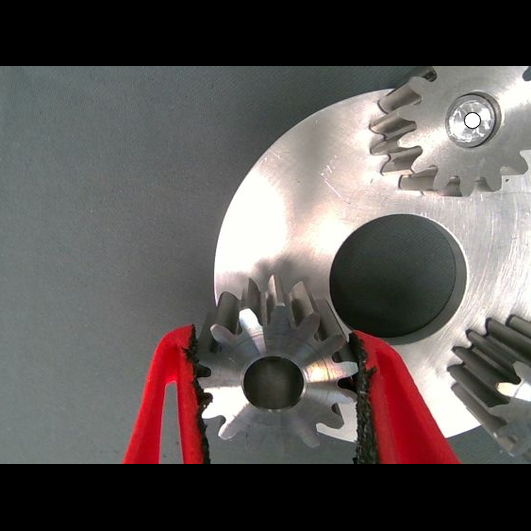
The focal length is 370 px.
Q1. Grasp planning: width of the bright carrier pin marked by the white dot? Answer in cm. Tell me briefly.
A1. Approximately 1.5 cm.

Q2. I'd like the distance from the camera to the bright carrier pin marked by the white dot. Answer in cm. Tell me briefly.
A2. 10.1 cm from the camera.

